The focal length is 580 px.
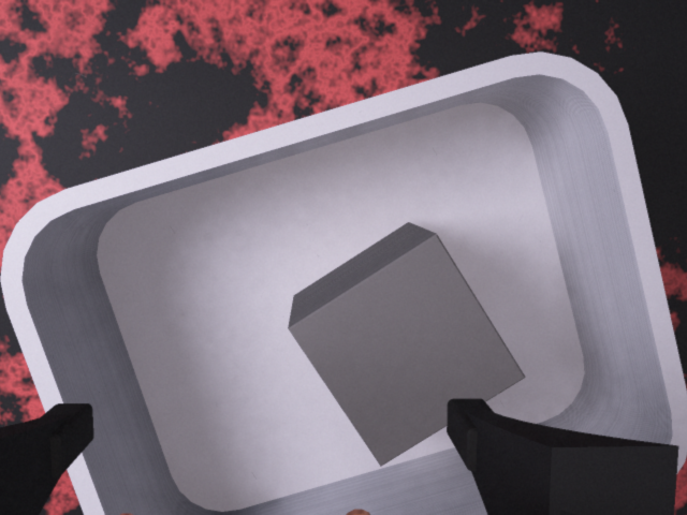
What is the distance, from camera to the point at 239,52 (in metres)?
0.242

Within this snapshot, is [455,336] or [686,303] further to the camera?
[686,303]

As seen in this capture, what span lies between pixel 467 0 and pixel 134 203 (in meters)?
0.164

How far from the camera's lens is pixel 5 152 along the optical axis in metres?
0.242

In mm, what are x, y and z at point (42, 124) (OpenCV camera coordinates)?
(-127, -56, 241)

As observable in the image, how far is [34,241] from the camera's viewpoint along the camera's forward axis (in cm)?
18.3

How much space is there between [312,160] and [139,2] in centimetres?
9.6

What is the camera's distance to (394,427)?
7.91 inches

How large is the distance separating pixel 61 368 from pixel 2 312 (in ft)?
0.263

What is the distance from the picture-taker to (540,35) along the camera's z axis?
0.812 feet

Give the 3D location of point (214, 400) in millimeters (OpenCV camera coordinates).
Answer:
(-58, 64, 258)

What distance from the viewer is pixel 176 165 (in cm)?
18.0

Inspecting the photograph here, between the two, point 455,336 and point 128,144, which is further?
point 128,144

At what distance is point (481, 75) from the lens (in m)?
0.182

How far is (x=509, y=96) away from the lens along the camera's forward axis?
22.3cm

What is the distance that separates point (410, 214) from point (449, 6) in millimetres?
88
